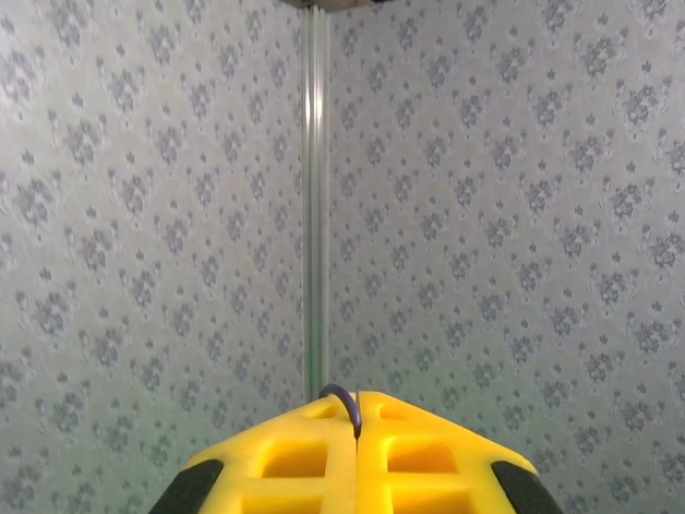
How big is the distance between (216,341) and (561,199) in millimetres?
594

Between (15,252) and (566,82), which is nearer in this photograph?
(15,252)

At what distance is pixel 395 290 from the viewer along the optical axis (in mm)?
827

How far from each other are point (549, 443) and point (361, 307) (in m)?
0.41

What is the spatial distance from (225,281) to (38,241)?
286 mm

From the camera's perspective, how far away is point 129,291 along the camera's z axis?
22.74 inches

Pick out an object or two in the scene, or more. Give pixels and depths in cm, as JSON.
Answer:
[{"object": "corner post", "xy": [313, 190], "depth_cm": 85.3}]

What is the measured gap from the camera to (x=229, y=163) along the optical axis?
2.275 feet

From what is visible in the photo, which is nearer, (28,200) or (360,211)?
(28,200)

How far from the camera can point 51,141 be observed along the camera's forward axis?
0.48m

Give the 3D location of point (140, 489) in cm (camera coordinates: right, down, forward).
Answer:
(-29.9, 34.3, 63.1)

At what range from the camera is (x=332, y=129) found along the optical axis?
0.83 meters

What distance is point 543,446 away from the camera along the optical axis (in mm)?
726

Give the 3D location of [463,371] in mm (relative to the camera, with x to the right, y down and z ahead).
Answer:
(222, 211, 783)

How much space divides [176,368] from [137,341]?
86 millimetres

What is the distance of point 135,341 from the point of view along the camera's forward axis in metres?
0.59

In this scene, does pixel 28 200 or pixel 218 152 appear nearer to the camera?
pixel 28 200

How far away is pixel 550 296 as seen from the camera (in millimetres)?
676
